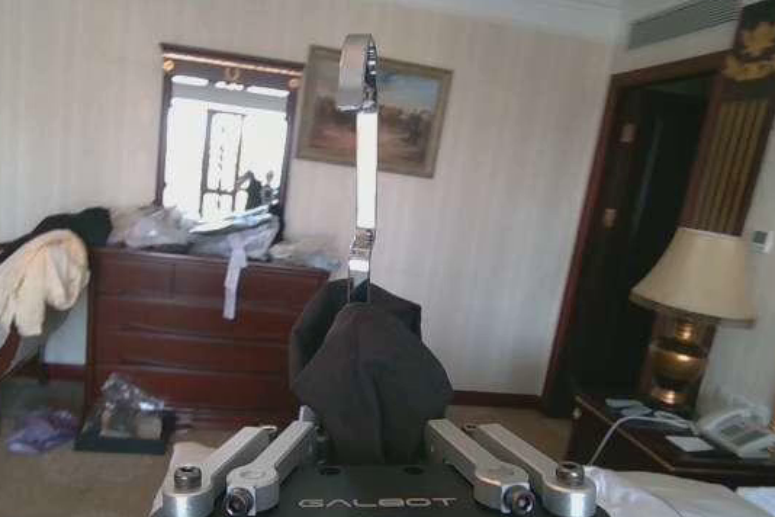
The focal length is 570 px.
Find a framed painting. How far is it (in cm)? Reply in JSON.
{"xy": [396, 111], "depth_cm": 324.5}
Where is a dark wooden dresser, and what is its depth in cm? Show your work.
Position in the image: (203, 336)
Endpoints: (194, 417), (211, 259)
Apparent size = √((211 − 194)² + (417 − 259)²) = 159 px
Actual size ≈ 82.8 cm
Depth = focal length × actual size ÷ apparent size = 570 × 82.8 ÷ 159 = 296.8 cm
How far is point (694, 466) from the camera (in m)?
1.870
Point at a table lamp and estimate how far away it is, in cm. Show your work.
Position in the image: (693, 307)
Endpoints: (650, 364), (740, 239)
Apparent size = √((740 − 650)² + (364 − 239)²) = 154 px
Actual size ≈ 58.6 cm
Depth = focal length × actual size ÷ apparent size = 570 × 58.6 ÷ 154 = 216.9 cm
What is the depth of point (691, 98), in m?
3.052
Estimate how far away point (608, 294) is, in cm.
347.7
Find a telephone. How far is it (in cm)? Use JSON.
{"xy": [736, 432], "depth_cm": 202.4}
